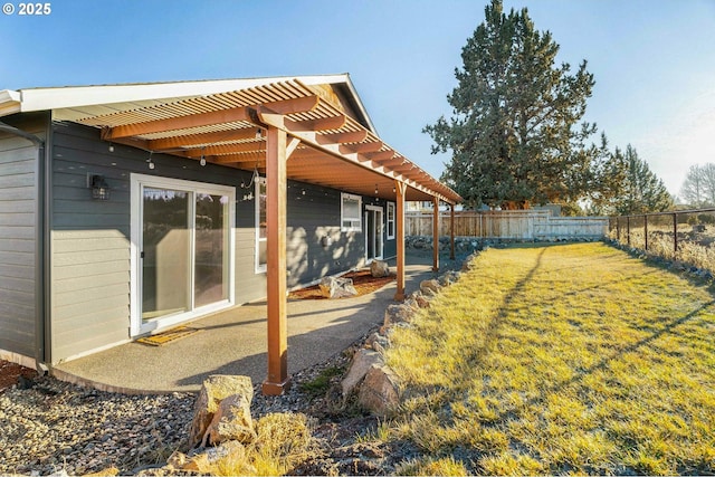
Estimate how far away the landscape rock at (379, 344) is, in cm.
365.2
